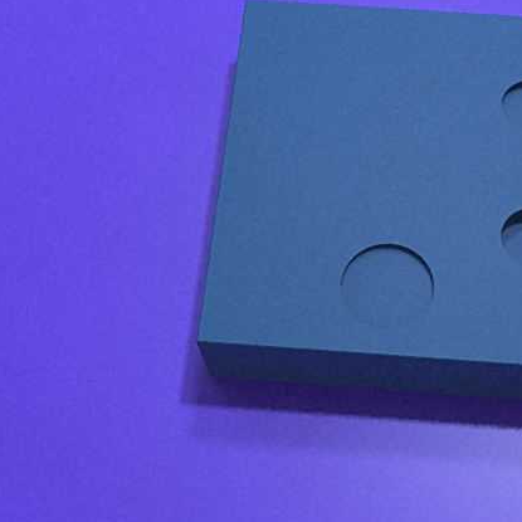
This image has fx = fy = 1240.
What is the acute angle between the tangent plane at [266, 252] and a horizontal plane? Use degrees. 0°.
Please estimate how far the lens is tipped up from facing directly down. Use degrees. 25°.
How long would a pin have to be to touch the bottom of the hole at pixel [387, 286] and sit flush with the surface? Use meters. 0.003 metres.
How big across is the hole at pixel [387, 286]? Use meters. 0.037 metres.
